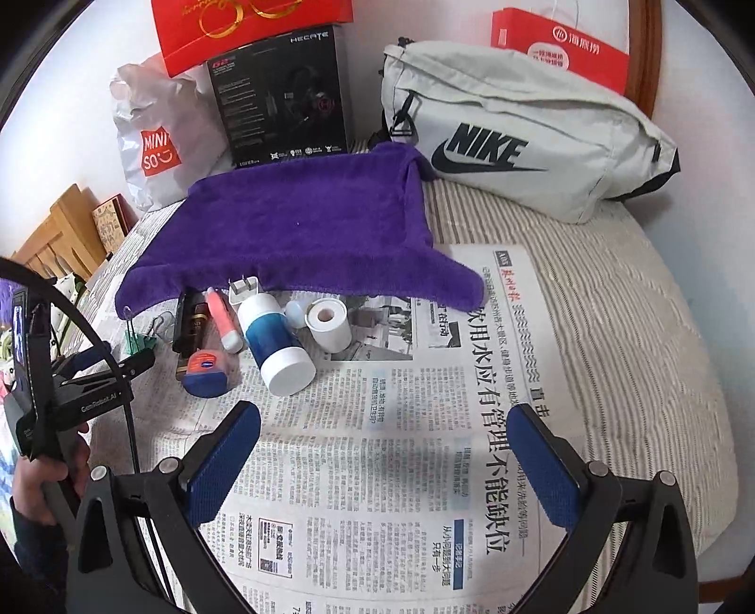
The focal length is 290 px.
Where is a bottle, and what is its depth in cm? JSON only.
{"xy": [276, 340], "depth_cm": 18.3}
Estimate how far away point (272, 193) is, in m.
0.36
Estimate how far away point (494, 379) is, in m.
0.19
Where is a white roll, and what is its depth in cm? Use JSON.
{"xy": [328, 324], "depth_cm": 19.4}
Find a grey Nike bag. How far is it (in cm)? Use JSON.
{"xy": [524, 142], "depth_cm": 24.7}
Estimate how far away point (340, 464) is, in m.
0.16
